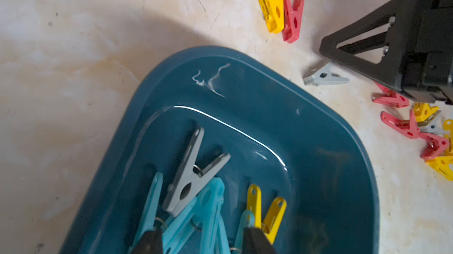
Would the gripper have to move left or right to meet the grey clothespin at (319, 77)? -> right
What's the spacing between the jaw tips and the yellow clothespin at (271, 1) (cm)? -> ~20.0 centimetres
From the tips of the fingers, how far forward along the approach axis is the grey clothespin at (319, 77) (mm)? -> ~159 millimetres
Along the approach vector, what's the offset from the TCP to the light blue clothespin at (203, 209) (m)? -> ~0.049 metres
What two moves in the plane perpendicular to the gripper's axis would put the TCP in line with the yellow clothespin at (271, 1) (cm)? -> right 6.5 centimetres and up 6.4 centimetres
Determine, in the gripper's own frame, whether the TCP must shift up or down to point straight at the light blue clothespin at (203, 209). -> down
